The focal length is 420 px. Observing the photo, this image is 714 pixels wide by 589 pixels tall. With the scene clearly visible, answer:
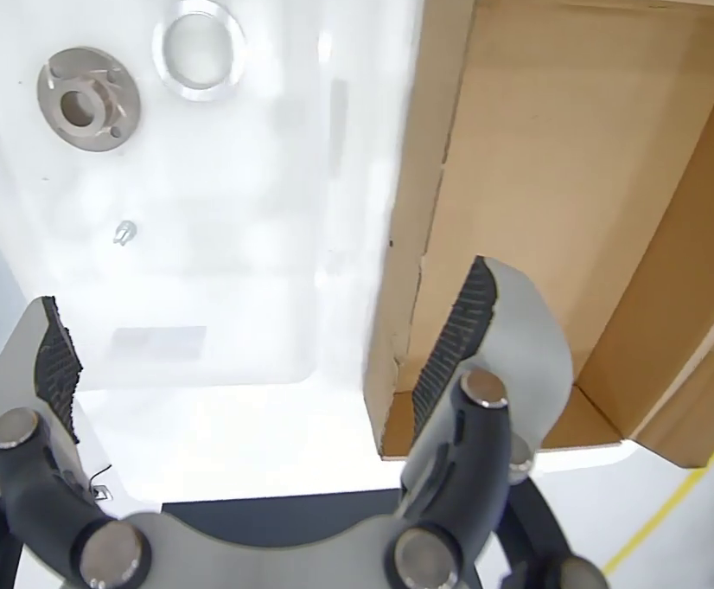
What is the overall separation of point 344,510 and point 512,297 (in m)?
0.49

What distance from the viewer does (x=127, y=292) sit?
0.29 meters

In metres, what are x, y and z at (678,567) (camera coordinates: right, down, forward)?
(2.232, 1.895, 3.144)

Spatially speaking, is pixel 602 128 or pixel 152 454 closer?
pixel 602 128

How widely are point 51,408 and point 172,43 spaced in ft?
0.66

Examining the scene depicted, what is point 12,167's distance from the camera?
0.710 ft

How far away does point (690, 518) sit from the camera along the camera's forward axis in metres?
2.67

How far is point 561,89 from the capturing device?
0.26 meters

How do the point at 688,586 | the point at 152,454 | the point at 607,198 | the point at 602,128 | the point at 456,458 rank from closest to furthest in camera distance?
the point at 456,458 < the point at 602,128 < the point at 607,198 < the point at 152,454 < the point at 688,586

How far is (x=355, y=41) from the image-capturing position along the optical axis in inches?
8.73

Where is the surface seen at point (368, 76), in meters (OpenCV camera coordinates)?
(0.006, -0.124, 0.234)

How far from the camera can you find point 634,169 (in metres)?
0.30

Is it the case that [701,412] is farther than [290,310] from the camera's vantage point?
Yes

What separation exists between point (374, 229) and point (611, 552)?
3.41 m

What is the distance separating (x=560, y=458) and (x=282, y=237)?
432 mm

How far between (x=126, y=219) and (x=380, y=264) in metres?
0.18

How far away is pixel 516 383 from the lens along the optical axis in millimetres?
94

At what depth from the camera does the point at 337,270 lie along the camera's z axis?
311mm

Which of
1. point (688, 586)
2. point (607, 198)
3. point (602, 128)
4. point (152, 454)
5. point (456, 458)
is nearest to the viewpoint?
point (456, 458)

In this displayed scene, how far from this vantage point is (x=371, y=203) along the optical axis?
283mm

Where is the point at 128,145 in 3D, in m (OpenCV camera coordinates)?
(-0.139, -0.090, 0.226)

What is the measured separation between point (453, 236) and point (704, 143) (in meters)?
0.17
